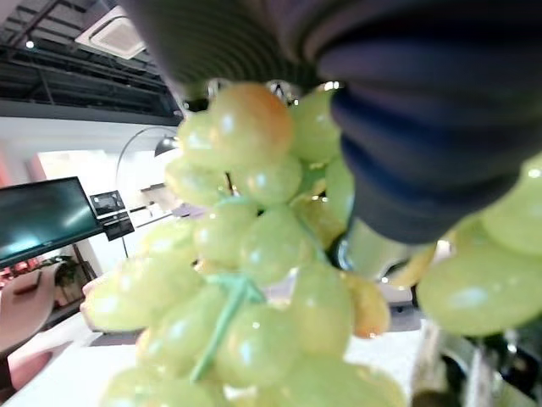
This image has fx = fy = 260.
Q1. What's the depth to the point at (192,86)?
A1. 6.5 cm

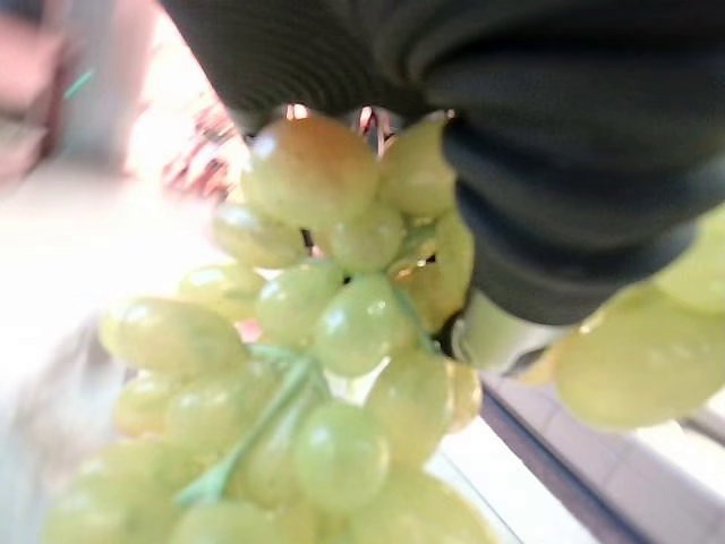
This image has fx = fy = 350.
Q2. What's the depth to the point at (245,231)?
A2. 10.1 cm

